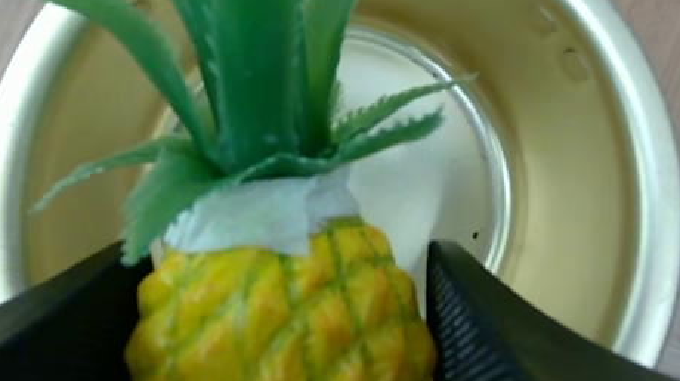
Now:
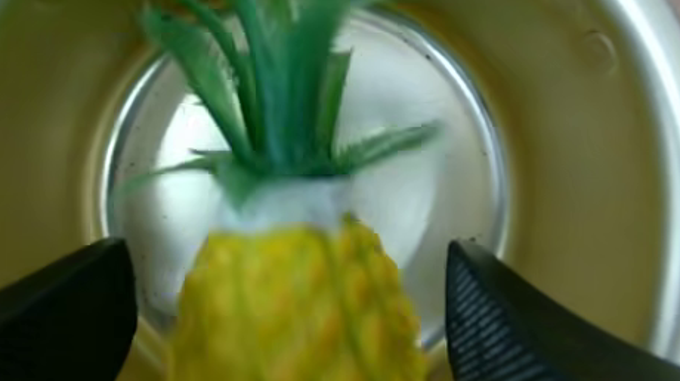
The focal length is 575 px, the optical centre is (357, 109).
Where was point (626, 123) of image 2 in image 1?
[599, 124]
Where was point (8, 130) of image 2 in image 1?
[89, 136]
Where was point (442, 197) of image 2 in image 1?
[449, 196]
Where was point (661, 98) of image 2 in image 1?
[624, 102]
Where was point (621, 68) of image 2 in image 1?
[593, 79]
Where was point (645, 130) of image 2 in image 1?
[613, 129]
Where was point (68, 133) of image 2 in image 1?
[131, 141]
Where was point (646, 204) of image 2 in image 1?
[617, 190]
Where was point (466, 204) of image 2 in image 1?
[470, 203]
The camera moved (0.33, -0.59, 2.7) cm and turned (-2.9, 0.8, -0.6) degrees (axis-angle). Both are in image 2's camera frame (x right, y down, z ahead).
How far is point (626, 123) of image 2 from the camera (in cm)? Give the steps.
Match in image 1: (599, 124)
Lens distortion: small
Corrected for the turn = (599, 124) rotated by (2.9, -0.8, 0.6) degrees = (590, 97)
Parallax in x = 590 - 626 = -36 px
Pixels from centre = 590 - 357 = 233 px
Depth = (focal length · move right - pixels from centre · move ahead) / parallax = (575 · 0.33 - 233 · 2.7) / (-36) = (189.75 - 629.1) / (-36) = -439.35 / (-36) = 12.2 cm
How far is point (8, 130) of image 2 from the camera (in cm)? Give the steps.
Match in image 1: (89, 136)
Lens distortion: small
Corrected for the turn = (89, 136) rotated by (2.9, -0.8, 0.6) degrees = (79, 104)
Parallax in x = 79 - 8 = 71 px
Pixels from centre = 79 - 357 = -278 px
Depth = (focal length · move right - pixels from centre · move ahead) / parallax = (575 · 0.33 - (-278) · 2.7) / 71 = (189.75 - (-750.6)) / 71 = 940.35 / 71 = 13.2 cm
